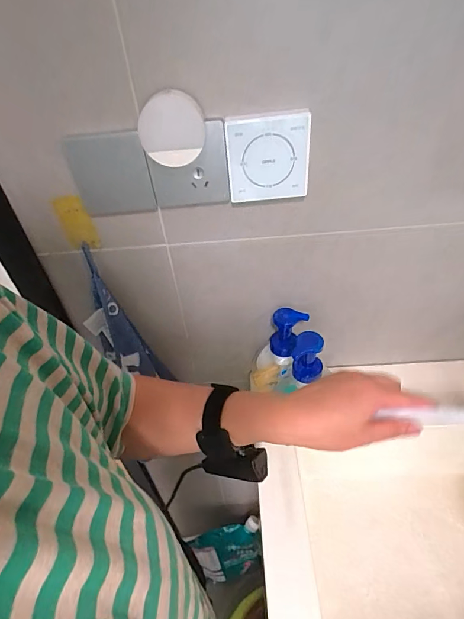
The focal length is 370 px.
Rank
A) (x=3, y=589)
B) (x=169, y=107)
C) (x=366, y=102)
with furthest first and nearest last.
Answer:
1. (x=366, y=102)
2. (x=169, y=107)
3. (x=3, y=589)

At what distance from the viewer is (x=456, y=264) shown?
21.03 inches

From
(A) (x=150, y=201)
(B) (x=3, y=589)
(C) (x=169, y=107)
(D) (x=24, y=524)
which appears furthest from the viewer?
(A) (x=150, y=201)

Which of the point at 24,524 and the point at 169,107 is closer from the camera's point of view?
the point at 24,524

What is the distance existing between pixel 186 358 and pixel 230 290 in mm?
169

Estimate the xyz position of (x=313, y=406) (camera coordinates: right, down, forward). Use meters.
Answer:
(0.077, 0.093, 0.351)

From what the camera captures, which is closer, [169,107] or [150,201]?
[169,107]

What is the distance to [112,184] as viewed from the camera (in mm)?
432

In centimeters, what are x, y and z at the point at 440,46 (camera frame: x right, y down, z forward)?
(20.4, -25.7, 37.9)

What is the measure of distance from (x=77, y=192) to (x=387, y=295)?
45.1 cm

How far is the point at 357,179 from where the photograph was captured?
450 mm

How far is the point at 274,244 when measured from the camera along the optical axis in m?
0.49

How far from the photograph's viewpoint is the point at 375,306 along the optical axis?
57.7 centimetres

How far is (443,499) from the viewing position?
619 millimetres

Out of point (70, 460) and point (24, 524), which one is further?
point (70, 460)

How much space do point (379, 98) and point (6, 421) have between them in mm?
444

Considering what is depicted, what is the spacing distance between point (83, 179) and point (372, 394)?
1.272 feet

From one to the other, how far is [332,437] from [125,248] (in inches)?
13.57

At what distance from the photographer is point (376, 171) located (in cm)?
45.0

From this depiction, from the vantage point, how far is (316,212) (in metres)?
0.47

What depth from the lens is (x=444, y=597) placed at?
1.731 feet

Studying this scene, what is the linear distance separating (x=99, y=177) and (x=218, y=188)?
0.445 feet

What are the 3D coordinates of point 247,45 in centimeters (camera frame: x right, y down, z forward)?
(1.5, -26.0, 37.7)
